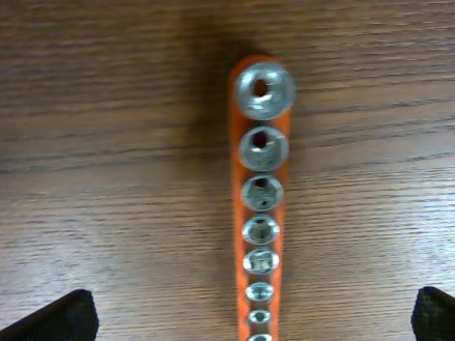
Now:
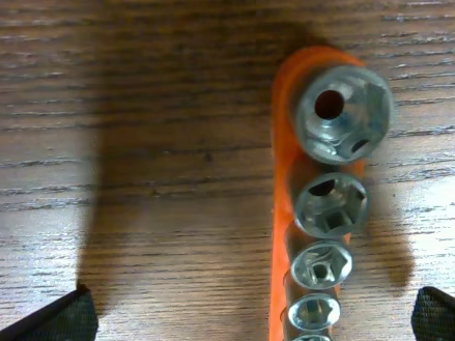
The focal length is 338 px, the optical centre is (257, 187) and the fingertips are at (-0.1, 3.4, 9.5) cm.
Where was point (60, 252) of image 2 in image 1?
[84, 202]
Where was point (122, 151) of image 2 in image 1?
[132, 126]
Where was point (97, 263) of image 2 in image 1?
[111, 211]
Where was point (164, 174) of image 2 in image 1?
[159, 141]
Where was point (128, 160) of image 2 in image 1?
[135, 131]
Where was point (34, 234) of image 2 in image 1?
[67, 188]
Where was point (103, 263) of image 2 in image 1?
[114, 211]
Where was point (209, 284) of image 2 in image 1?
[194, 228]
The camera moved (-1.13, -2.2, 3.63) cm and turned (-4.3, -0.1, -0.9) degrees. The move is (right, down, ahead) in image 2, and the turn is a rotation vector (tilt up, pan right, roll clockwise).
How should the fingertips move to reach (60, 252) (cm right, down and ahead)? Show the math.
In image 1: (84, 202)
Lens distortion: small
Corrected for the turn = (84, 202) rotated by (4.3, 0.1, 0.9) degrees = (85, 174)
Shift in y = 174 − 252 = -78 px
Pixels from centre = 174 − 187 = -13 px
Depth = (focal length × move down − pixels from centre × move ahead) / shift = (338 × (-2.2) − (-13) × 3.63) / (-78) = (-743.6 − (-47.19)) / (-78) = -696.41 / (-78) = 8.9 cm
Right of the camera = (x − centre x) × depth / focal length = (60 − 257) × 8.9 / 338 = -5.2 cm
Down from the camera = (y − centre y) × depth / focal length = (252 − 187) × 8.9 / 338 = 1.7 cm
From the fingertips = (right, down, depth) − fingertips = (-5.2, 1.7, 8.9) − (-0.1, 3.4, 9.5) = (-5.1, -1.7, -0.6) cm
Between the fingers? no
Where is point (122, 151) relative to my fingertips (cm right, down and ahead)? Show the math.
In image 1: (132, 126)
Lens distortion: small
Corrected for the turn = (132, 126) rotated by (4.3, 0.1, 0.9) degrees = (132, 97)
Shift in y = 97 − 151 = -54 px
Pixels from centre = 97 − 187 = -90 px
Depth = (focal length × move down − pixels from centre × move ahead) / shift = (338 × (-2.2) − (-90) × 3.63) / (-54) = (-743.6 − (-326.7)) / (-54) = -416.9 / (-54) = 7.7 cm
Right of the camera = (x − centre x) × depth / focal length = (122 − 257) × 7.7 / 338 = -3.1 cm
Down from the camera = (y − centre y) × depth / focal length = (151 − 187) × 7.7 / 338 = -0.8 cm
From the fingertips = (right, down, depth) − fingertips = (-3.1, -0.8, 7.7) − (-0.1, 3.4, 9.5) = (-3.0, -4.2, -1.8) cm
Between the fingers? no
